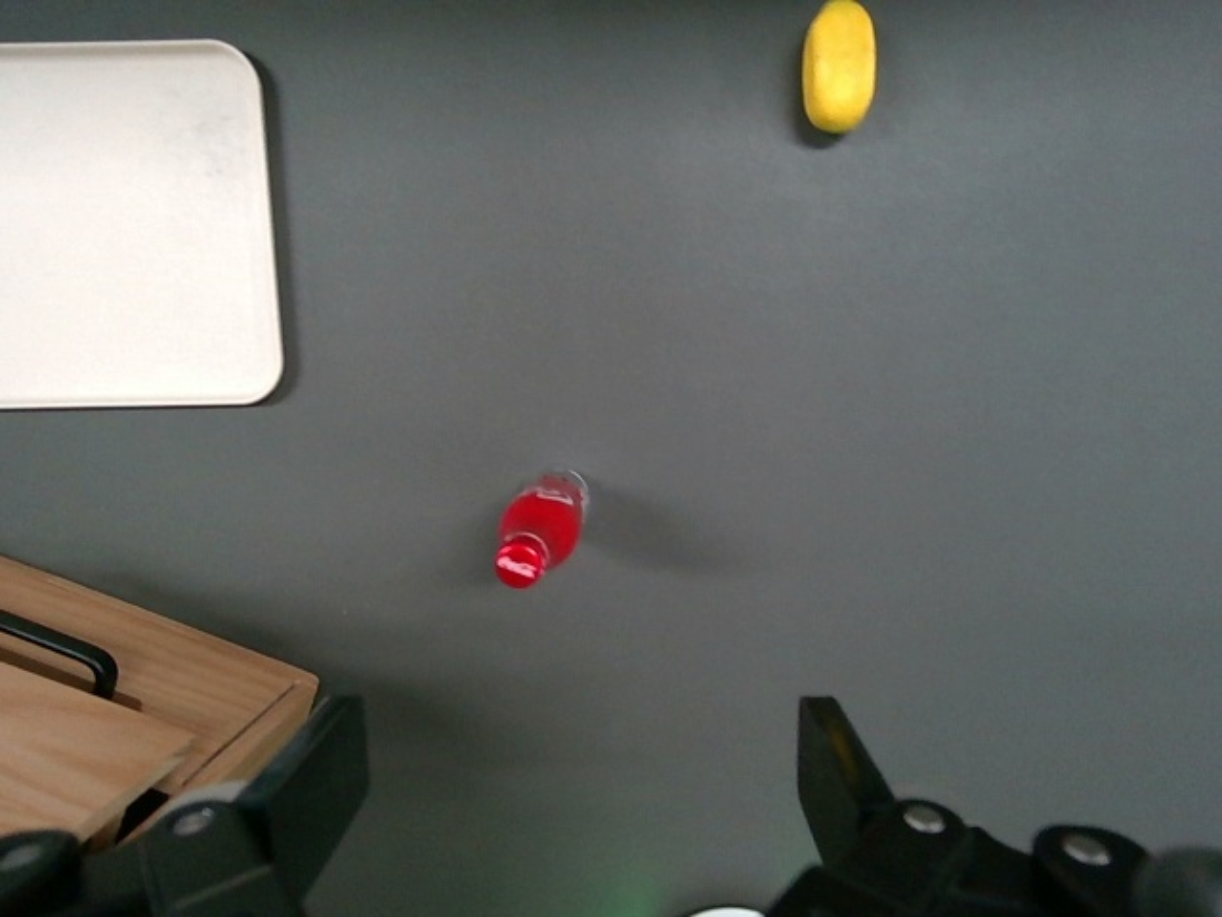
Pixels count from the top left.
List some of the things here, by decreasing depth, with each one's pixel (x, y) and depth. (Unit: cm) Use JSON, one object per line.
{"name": "white tray", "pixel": [138, 262], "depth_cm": 57.5}
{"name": "wooden drawer box", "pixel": [235, 707], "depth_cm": 54.8}
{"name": "yellow fruit", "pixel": [839, 60], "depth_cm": 50.3}
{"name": "red bottle", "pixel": [541, 528], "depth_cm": 45.2}

